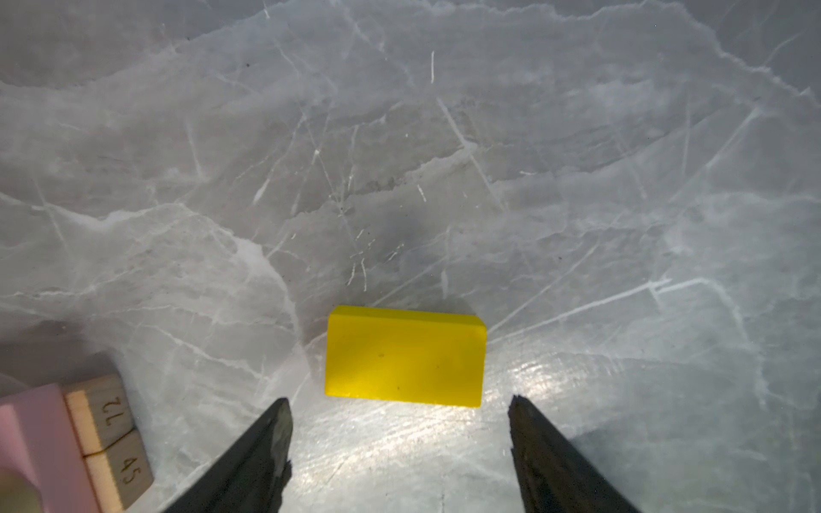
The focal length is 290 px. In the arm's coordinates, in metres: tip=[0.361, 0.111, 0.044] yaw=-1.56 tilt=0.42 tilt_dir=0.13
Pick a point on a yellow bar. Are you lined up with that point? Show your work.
Yellow bar: pixel (400, 355)
Spot straight below the gripper: (400, 386)
Gap right in the picture ≈ 0.000 m
Gap up in the picture ≈ 0.012 m
Picture right, in the arm's axes = (cos(yaw), sin(yaw)) = (cos(-1.56), sin(-1.56)) = (0.011, -1.000)
Picture up, in the arm's axes = (-sin(yaw), cos(yaw)) = (1.000, 0.011)
Move = gap right × picture right + gap up × picture up = 0.000 × (0.011, -1.000) + 0.012 × (1.000, 0.011) = (0.012, 0.000) m
Target = tip + move = (0.361, 0.111) + (0.012, 0.000) = (0.373, 0.111) m
Length of the move = √(0.012² + 0.000²) = 0.012 m
Lined up (within 0.02 m)? 0.012 < 0.02, so yes
